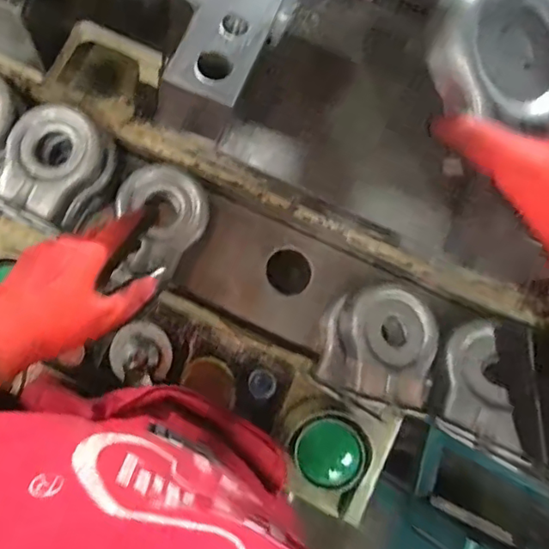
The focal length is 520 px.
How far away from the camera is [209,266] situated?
0.586m

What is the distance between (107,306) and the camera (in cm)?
36.4

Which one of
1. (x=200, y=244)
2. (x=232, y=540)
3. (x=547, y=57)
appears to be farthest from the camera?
(x=200, y=244)

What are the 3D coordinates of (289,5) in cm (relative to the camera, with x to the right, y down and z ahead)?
(1.7, -25.4, 46.9)

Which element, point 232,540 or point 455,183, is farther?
point 455,183

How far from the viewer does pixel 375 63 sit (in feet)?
1.601

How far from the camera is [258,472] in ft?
1.617

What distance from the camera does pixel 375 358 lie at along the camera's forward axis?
22.55 inches

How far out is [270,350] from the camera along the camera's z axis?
597 millimetres

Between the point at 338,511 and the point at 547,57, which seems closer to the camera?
the point at 547,57

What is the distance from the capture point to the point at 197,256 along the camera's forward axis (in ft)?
1.908

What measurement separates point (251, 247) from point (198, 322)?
10.0 cm

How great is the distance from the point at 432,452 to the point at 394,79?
757 millimetres

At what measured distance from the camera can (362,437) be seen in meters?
0.598

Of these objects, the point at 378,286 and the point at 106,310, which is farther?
the point at 378,286

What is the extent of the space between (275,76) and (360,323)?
0.853ft

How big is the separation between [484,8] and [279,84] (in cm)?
22.3

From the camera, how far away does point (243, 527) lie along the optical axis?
288 mm

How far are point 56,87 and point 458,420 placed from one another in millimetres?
536

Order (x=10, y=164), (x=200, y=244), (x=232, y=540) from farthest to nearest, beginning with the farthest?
(x=200, y=244) → (x=10, y=164) → (x=232, y=540)

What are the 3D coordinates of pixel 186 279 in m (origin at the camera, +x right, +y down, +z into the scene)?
(-0.097, 0.004, 0.580)

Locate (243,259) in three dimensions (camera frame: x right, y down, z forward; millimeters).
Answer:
(-36, -19, 595)

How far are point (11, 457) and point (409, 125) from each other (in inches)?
16.30
